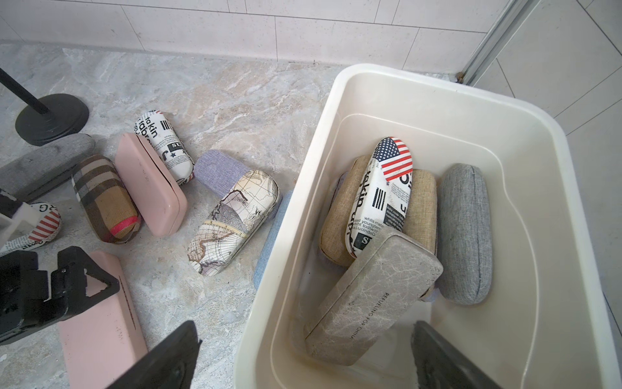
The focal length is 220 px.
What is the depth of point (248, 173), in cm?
31.1
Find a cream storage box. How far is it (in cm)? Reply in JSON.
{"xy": [404, 76], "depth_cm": 24.2}
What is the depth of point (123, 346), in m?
0.27
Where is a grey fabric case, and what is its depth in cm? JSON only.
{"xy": [465, 232], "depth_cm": 23.8}
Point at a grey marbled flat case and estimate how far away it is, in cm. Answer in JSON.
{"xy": [373, 296], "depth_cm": 21.7}
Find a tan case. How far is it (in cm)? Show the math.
Position in the image: (339, 216)
Edges: (334, 263), (349, 169)
Size in pixels = sqrt((349 - 334)^2 + (263 - 169)^2) = 95 px
Real size ≈ 12.5 cm
Distance from the camera = focal length * real size / size in pixels = 220 * 12.5 / 95 = 28.9 cm
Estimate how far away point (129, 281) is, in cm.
31.4
